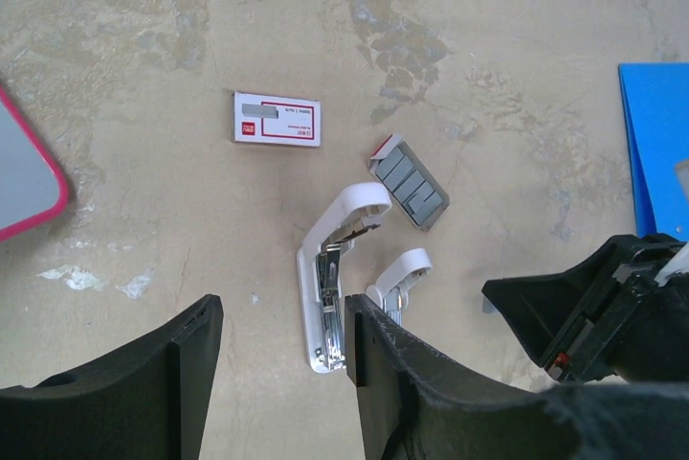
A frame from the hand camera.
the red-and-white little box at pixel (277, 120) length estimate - 69 mm
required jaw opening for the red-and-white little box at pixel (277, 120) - 37 mm
